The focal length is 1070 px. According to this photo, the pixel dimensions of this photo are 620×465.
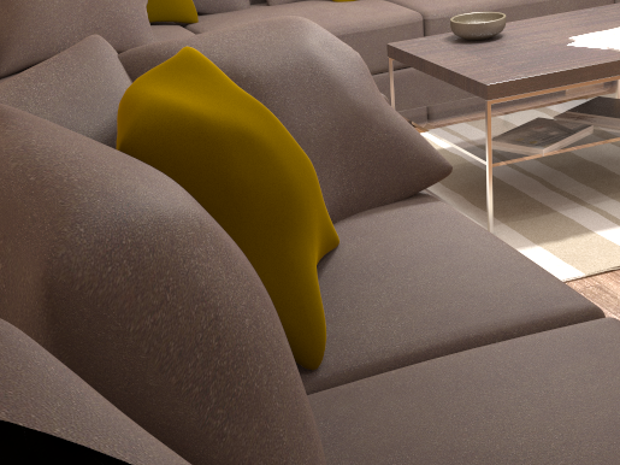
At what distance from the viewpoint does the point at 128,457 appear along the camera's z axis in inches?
34.0

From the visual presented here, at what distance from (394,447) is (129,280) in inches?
24.5

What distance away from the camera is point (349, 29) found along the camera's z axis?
4.95 meters

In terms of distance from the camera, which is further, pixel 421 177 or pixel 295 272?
pixel 421 177

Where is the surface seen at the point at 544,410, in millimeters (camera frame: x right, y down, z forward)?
(376, 285, 1713)

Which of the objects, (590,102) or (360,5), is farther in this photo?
(360,5)

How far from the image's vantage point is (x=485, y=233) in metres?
2.49

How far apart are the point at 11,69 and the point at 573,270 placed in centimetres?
250

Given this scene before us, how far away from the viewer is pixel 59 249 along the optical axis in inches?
46.3

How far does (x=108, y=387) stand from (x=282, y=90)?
57.3 inches

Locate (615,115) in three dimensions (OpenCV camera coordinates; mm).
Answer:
(1165, -445, 4153)

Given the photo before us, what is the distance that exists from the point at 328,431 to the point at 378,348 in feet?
0.98

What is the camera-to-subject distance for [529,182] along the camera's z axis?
4.37 meters

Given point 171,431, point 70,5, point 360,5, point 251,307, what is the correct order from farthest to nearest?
1. point 360,5
2. point 70,5
3. point 251,307
4. point 171,431

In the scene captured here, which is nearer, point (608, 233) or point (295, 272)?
point (295, 272)

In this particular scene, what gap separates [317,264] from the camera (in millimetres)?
2229

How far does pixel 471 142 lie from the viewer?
406cm

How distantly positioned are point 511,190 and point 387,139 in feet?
5.60

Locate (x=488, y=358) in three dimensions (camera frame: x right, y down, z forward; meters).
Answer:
(0.32, 0.23, 1.92)

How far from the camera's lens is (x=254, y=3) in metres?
5.78

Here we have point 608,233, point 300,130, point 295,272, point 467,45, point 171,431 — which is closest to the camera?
point 171,431

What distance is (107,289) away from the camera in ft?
3.96

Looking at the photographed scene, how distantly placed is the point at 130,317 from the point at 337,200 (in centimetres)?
137
